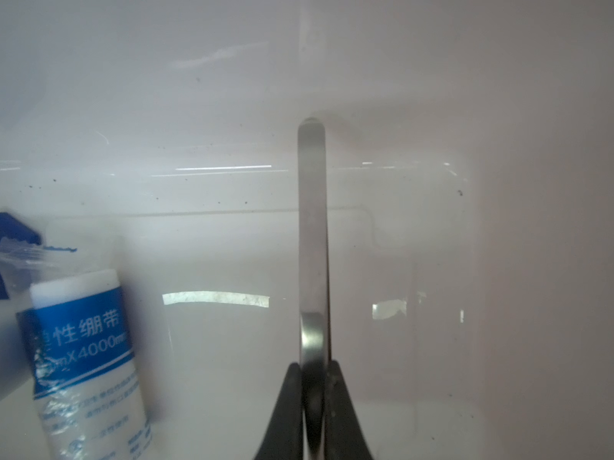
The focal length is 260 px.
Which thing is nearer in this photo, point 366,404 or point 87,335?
point 87,335

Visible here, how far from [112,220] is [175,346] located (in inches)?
2.76

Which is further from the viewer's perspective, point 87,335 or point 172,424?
point 172,424

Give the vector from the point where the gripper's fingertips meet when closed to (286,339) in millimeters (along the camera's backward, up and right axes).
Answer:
(-41, -3, -11)

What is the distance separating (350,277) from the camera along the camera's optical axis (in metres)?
0.132

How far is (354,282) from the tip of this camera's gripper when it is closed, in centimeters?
5.2

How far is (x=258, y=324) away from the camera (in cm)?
13.5

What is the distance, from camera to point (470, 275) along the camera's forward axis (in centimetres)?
12.9

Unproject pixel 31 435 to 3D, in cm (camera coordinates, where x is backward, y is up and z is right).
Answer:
(-14.3, -10.6, -15.2)

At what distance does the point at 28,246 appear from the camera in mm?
134

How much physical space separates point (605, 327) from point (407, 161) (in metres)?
0.131

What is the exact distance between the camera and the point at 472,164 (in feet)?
0.418

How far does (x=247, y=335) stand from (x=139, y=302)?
5.9cm

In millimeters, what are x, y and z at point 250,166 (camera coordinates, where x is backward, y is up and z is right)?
(-129, 30, -28)

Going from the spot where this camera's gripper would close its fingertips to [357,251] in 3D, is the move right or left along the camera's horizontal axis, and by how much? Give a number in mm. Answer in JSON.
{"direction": "right", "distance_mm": 26}

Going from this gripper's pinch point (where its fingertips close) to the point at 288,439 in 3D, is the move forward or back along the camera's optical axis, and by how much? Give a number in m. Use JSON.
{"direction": "back", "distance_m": 0.033}

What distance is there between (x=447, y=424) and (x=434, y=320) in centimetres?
5.3

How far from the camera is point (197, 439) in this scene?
0.139m

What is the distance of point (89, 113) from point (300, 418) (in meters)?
0.164

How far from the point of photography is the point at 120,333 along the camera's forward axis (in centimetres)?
12.4

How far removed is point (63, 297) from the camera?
11.1cm

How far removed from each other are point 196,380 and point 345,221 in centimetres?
11.2

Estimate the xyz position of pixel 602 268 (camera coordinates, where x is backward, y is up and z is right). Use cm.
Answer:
(-12.9, -1.8, 15.1)

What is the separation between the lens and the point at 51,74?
135mm
